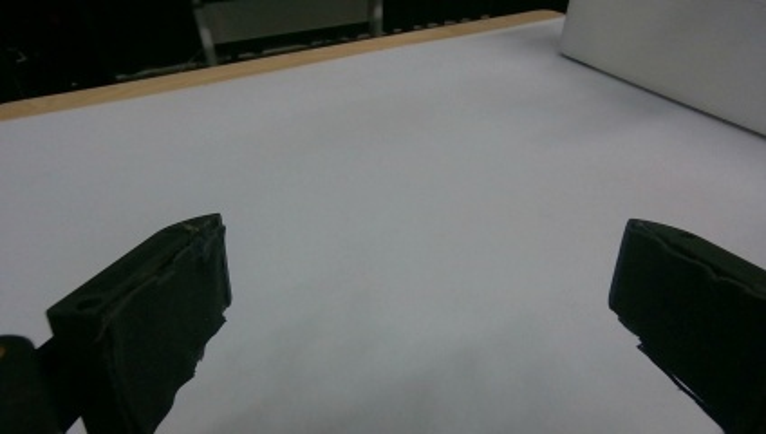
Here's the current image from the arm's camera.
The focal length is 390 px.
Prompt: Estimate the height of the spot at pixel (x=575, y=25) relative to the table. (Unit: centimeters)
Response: Approx. 3.8 centimetres

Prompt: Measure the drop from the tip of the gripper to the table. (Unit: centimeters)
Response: Approx. 8.0 centimetres

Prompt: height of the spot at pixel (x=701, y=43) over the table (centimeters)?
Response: Approx. 5.5 centimetres

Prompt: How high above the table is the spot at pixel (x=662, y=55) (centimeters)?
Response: Approx. 3.7 centimetres

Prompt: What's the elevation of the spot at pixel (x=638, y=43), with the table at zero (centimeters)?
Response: Approx. 4.1 centimetres

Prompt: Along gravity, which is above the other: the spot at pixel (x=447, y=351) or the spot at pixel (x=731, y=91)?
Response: The spot at pixel (x=731, y=91)

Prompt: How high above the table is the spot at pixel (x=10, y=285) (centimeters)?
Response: Approx. 0.0 centimetres

